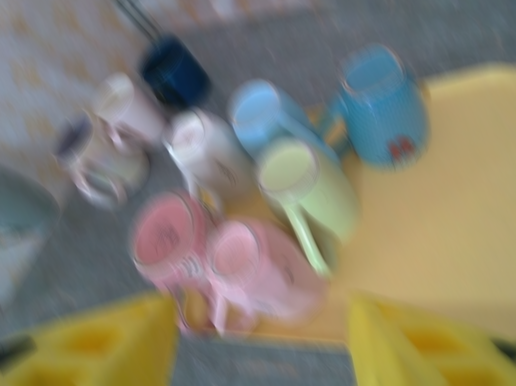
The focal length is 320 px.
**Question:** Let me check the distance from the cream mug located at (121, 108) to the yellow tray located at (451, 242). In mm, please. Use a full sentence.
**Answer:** The actual distance between the cream mug located at (121, 108) and the yellow tray located at (451, 242) is close to 455 millimeters.

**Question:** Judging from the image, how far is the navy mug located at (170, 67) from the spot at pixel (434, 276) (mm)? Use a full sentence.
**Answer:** The navy mug located at (170, 67) and the spot at pixel (434, 276) are 446 millimeters apart.

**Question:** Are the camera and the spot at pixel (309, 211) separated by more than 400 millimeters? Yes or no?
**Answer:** No.

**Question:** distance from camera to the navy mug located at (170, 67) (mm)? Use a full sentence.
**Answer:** The depth of the navy mug located at (170, 67) is 484 millimeters.

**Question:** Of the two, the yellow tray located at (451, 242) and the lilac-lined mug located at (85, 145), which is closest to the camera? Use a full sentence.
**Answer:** Comparing how far the yellow tray located at (451, 242) and the lilac-lined mug located at (85, 145) are from the camera, the nearer is the yellow tray.

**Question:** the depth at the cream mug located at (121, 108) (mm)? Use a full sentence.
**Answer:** Relative to the camera, the cream mug located at (121, 108) sits at a depth of 468 millimeters.

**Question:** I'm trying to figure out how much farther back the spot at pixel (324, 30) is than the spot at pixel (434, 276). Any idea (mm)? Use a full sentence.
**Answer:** The front-to-back separation from the spot at pixel (434, 276) back to the spot at pixel (324, 30) is 204 millimeters.

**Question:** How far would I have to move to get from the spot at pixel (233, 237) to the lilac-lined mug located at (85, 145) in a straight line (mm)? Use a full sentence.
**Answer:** The lilac-lined mug located at (85, 145) lies at a distance from the spot at pixel (233, 237) of about 315 millimeters.

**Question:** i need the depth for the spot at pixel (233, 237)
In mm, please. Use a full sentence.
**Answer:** In camera coordinates, the spot at pixel (233, 237) has a depth of 260 millimeters.

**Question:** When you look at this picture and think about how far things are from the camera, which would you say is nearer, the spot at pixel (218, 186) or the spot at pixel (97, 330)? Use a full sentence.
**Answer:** Between the spot at pixel (218, 186) and the spot at pixel (97, 330), the lens is nearest to the spot at pixel (97, 330).

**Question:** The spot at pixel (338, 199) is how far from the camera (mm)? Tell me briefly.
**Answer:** The spot at pixel (338, 199) sits 282 millimeters from the camera.

